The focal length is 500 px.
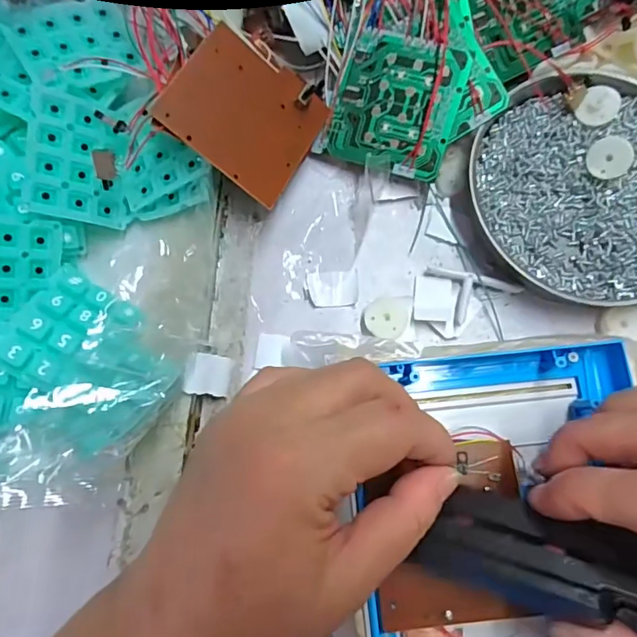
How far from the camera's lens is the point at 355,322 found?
0.282 m

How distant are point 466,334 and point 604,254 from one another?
92 millimetres

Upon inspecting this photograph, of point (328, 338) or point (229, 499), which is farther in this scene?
point (328, 338)

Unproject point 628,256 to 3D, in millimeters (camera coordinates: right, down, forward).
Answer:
(171, -34, 278)

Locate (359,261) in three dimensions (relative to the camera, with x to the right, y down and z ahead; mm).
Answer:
(23, -32, 286)

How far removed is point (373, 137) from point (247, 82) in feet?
0.244

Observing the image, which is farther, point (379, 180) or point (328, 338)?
point (379, 180)

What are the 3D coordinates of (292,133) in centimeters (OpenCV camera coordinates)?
(-1.4, -10.1, 27.3)

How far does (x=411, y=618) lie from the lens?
0.697ft

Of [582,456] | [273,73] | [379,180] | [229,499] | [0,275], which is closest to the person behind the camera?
[229,499]

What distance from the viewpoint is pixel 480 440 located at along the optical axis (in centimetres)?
23.2

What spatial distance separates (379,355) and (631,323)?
0.145m

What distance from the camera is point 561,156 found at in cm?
29.6

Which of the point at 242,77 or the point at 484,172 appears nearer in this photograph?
the point at 242,77

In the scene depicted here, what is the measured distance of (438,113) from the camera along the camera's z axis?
10.91 inches

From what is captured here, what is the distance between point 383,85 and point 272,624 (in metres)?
0.263

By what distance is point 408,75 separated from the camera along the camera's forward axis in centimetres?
27.8

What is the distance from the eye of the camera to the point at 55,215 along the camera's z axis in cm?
24.8

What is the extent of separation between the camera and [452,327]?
0.278m

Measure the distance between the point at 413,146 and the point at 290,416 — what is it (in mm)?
186

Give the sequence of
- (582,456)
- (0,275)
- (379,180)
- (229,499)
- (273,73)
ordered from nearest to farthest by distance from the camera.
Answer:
1. (229,499)
2. (582,456)
3. (0,275)
4. (273,73)
5. (379,180)

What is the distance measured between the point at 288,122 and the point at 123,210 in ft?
0.331

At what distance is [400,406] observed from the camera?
16.7cm
